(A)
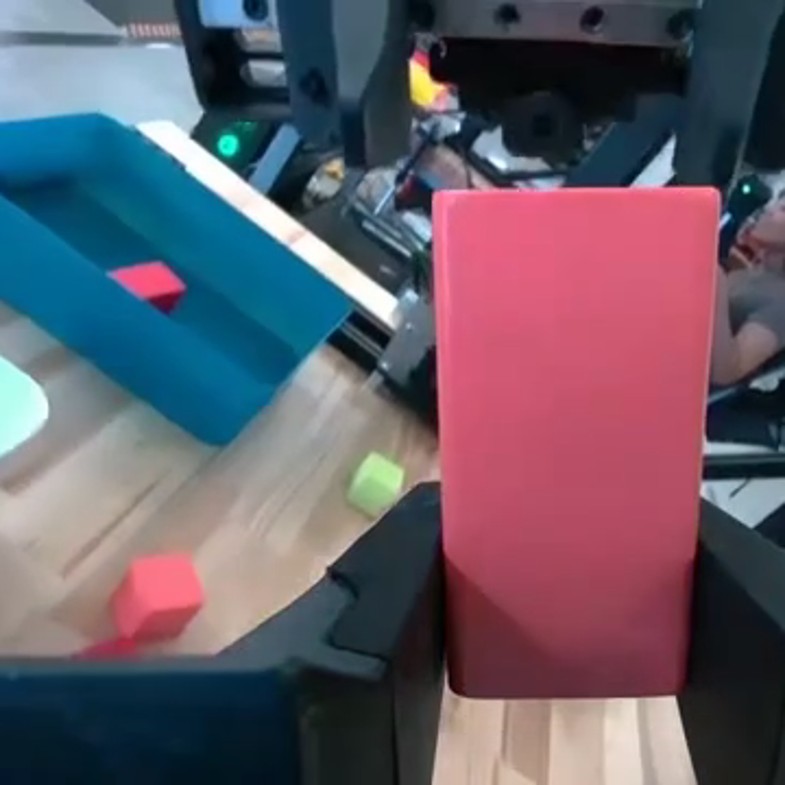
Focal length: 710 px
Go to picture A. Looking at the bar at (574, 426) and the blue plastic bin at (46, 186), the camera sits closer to the bar.
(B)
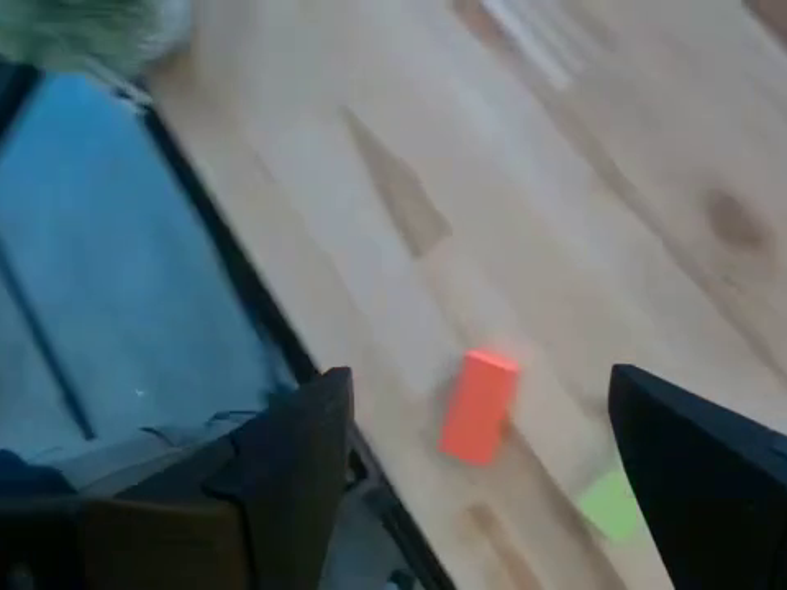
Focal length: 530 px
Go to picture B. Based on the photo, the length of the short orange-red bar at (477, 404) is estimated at 6.7 cm.
